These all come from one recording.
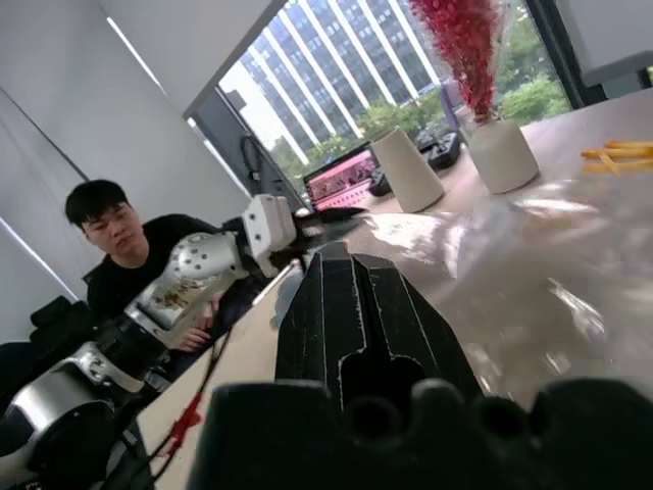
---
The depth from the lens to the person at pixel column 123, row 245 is 107.2 centimeters.
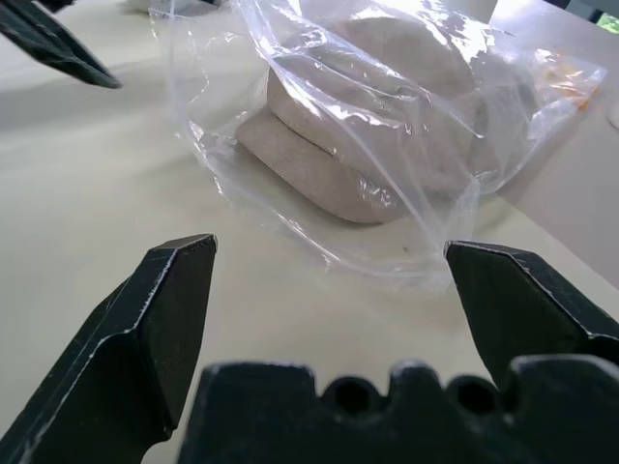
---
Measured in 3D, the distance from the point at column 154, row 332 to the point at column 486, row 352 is 7.0 centimeters.
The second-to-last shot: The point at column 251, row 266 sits 37.8 centimeters from the camera.
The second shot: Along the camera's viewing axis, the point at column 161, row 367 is 6.2 centimeters out.
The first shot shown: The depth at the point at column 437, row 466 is 5.0 centimeters.
